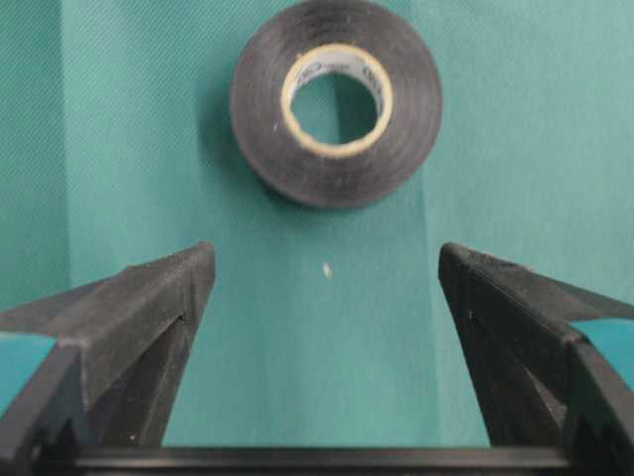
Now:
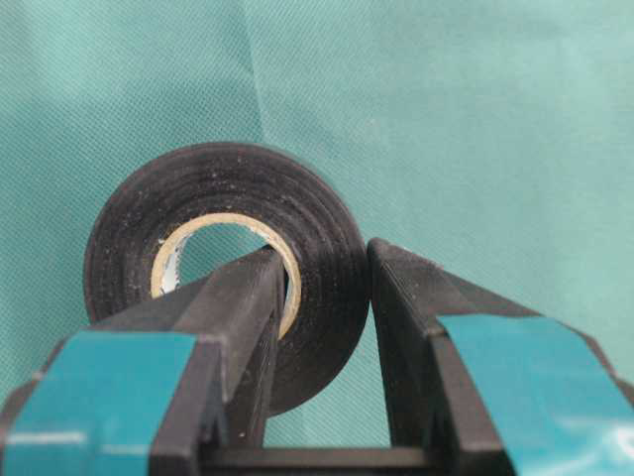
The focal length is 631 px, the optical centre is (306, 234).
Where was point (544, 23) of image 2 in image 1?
out of view
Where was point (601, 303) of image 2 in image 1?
out of view
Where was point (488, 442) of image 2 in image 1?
on the gripper
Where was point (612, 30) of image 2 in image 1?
out of view
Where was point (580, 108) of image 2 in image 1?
out of view
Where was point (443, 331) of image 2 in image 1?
on the gripper
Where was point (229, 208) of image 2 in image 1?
moved
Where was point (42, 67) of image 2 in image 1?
out of view
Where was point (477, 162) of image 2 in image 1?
[609, 39]
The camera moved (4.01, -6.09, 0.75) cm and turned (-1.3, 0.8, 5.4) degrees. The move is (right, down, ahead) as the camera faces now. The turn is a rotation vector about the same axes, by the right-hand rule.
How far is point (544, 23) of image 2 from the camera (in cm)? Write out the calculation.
Match in image 1: out of view, so can't triangulate
Depth: about 22.5 cm
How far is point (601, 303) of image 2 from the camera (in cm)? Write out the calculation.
Match in image 1: out of view, so can't triangulate
Depth: about 21.9 cm
